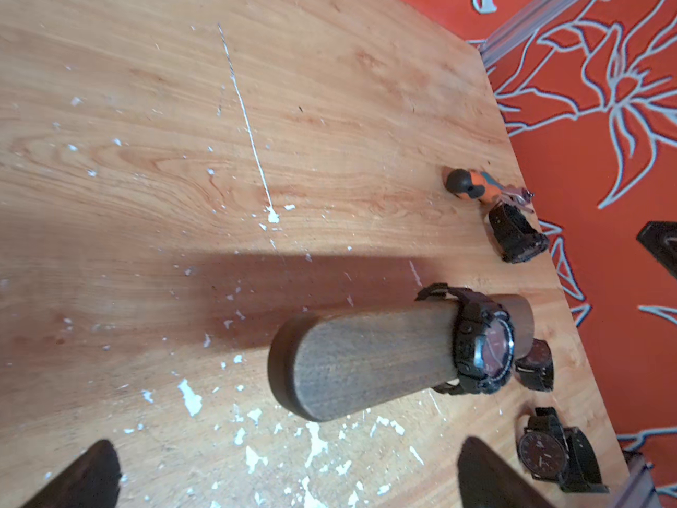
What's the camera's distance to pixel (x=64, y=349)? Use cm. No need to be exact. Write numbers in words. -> sixteen centimetres
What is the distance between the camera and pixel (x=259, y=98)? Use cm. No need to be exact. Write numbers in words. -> thirty-one centimetres
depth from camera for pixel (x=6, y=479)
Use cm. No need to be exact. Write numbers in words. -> thirteen centimetres
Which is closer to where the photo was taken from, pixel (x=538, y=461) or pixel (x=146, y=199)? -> pixel (x=146, y=199)
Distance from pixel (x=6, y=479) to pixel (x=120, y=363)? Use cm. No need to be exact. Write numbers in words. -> six centimetres
